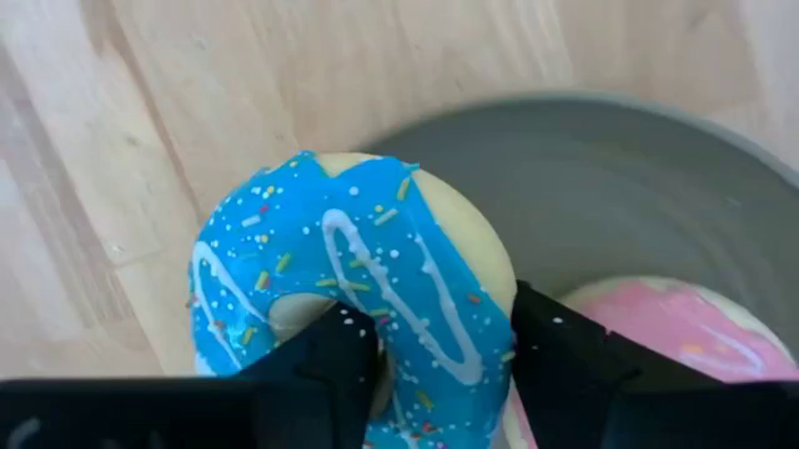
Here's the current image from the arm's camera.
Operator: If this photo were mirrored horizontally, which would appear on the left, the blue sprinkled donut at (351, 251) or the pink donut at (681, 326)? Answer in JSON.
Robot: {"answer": "the pink donut"}
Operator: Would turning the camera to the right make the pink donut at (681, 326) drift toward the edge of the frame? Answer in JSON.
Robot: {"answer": "no"}
